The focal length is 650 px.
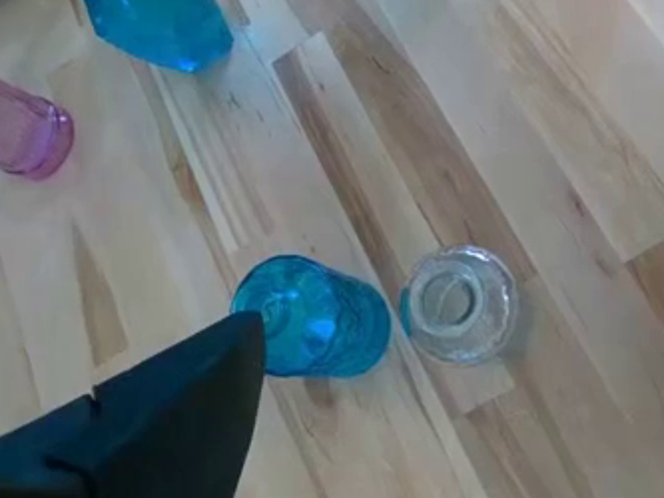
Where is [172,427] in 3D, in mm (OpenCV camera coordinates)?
(-18, 20, 76)

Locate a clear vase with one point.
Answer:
(461, 305)

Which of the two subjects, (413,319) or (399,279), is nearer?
(413,319)

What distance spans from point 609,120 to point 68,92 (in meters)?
0.42

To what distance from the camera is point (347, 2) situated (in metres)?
0.46

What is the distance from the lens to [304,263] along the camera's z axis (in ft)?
1.12

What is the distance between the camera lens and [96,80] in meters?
0.54

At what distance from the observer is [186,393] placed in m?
0.08

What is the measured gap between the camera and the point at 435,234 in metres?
0.40

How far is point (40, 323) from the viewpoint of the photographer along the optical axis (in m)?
0.51

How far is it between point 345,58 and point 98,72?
0.22 metres

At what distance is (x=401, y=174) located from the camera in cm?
41.8

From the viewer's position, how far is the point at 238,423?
0.317 feet

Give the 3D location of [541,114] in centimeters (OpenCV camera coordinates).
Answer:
(13.1, -8.4, 38.9)

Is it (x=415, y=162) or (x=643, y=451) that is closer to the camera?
(x=643, y=451)

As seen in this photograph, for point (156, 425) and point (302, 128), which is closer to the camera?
point (156, 425)

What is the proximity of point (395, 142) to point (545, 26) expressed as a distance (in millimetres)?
122

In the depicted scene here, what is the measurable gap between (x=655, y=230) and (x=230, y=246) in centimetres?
27.6
